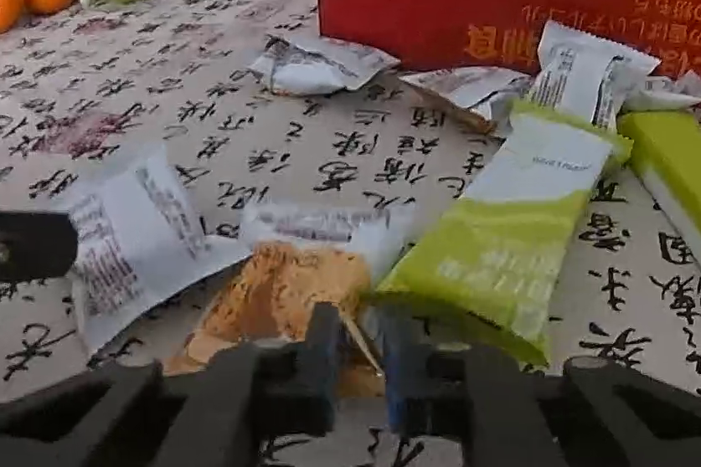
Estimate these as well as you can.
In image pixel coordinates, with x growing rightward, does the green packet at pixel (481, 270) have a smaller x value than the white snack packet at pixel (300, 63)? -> no
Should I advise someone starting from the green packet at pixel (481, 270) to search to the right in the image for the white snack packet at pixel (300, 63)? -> no
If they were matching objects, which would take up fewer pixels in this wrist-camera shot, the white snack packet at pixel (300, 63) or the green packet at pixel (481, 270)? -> the white snack packet
